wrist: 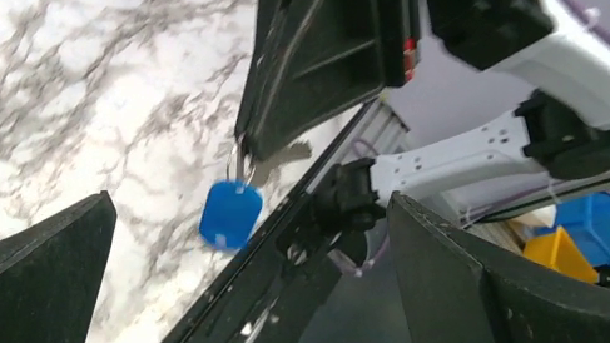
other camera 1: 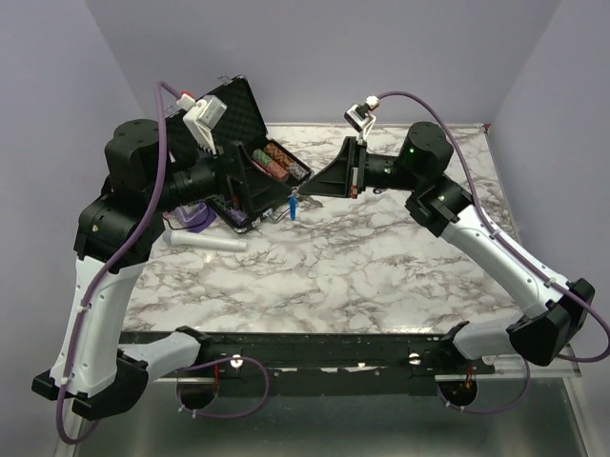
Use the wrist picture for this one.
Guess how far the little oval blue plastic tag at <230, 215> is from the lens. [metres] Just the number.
0.194
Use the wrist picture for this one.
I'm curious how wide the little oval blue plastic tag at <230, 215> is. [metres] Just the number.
0.021
